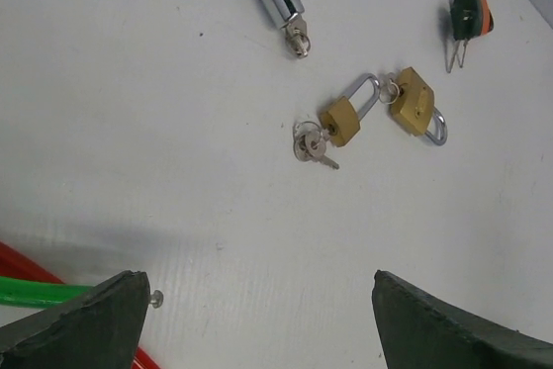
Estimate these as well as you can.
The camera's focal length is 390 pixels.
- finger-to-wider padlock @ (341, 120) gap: 18.1 centimetres
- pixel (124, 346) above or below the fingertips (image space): below
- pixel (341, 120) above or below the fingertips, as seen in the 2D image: above
